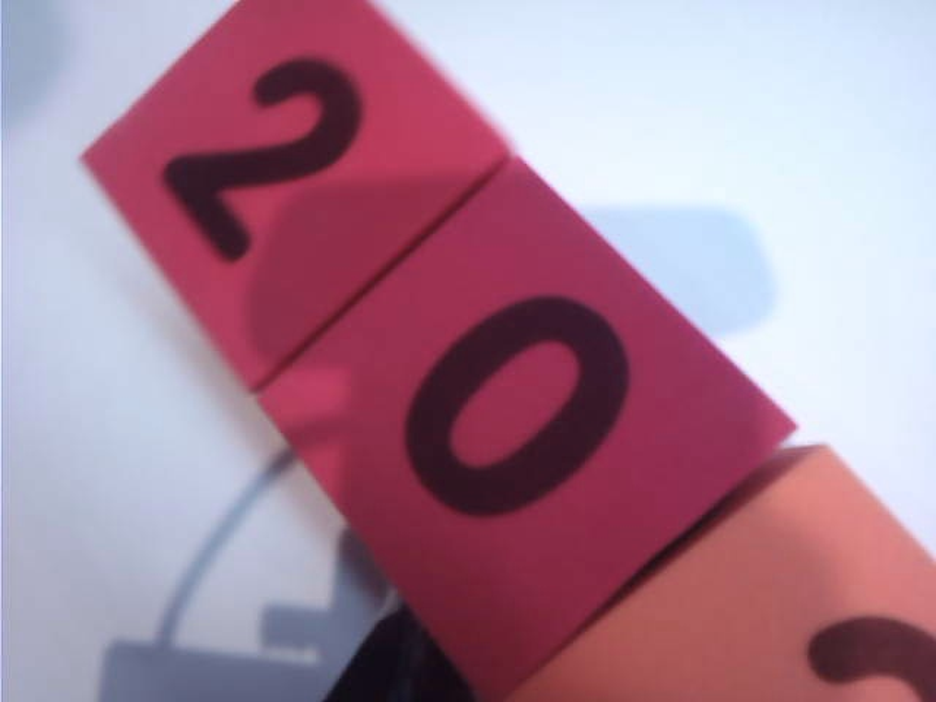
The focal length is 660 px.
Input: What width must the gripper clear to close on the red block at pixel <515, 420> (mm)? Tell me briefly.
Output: For the red block at pixel <515, 420>, the width is 48mm.
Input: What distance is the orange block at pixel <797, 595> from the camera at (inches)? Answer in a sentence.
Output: The z-distance from the camera to the orange block at pixel <797, 595> is 3in.
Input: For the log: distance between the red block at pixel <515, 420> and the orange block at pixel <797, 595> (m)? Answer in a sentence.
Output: Going straight from the red block at pixel <515, 420> to the orange block at pixel <797, 595> covers 0.04m.
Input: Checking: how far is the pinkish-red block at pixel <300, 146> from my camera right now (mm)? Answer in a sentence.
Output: In camera coordinates, the pinkish-red block at pixel <300, 146> has a depth of 96mm.
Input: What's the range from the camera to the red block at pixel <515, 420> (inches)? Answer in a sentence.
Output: The camera is separated from the red block at pixel <515, 420> by 3in.
